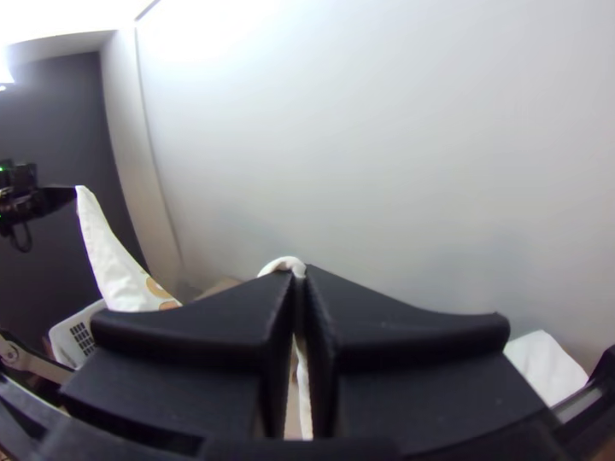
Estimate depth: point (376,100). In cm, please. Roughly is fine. Close to 62 centimetres.
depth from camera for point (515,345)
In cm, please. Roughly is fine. Approximately 44 centimetres.
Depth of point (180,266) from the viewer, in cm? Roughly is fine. About 146 centimetres from the camera.
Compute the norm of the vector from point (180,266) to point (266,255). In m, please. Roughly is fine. Around 0.69 metres.
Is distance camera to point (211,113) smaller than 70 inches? yes
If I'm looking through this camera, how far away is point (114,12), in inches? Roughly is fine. It's roughly 35 inches from the lens.
